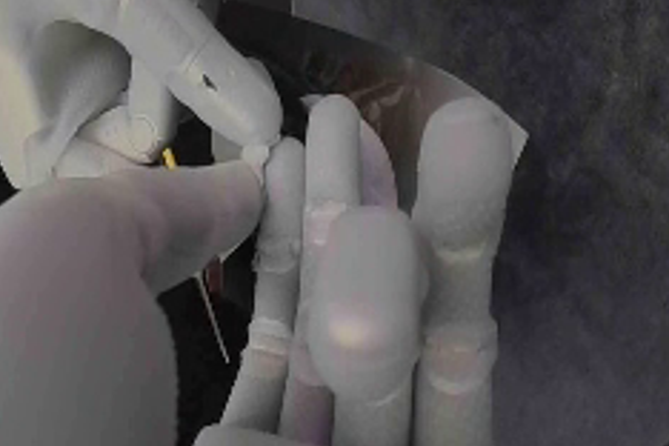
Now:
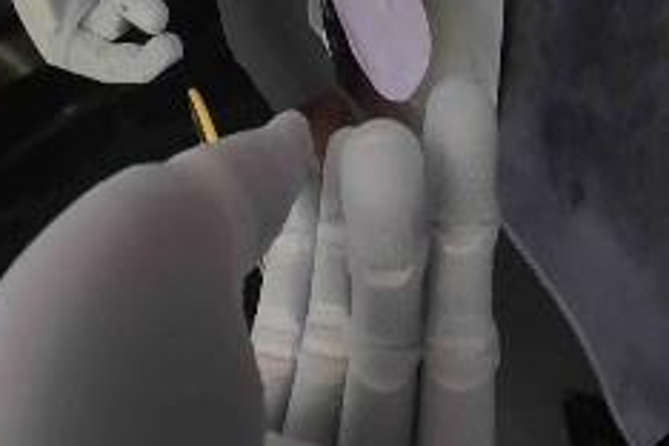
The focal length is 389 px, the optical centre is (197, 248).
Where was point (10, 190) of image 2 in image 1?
out of view
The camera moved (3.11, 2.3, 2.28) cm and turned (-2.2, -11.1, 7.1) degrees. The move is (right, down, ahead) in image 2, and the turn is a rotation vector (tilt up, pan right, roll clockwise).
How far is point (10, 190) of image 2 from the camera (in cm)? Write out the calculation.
Match in image 1: out of view, so can't triangulate
Estimated depth: about 126.1 cm
